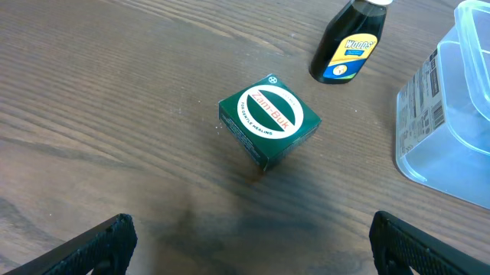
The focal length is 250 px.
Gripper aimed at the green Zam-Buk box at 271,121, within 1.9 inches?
yes

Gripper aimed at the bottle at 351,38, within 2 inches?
no

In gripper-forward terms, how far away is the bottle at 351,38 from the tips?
Something like 16.8 centimeters.

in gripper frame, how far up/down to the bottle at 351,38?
Go 5.5 centimeters up.

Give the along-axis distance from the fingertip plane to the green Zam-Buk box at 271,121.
Around 11.8 centimeters to go.

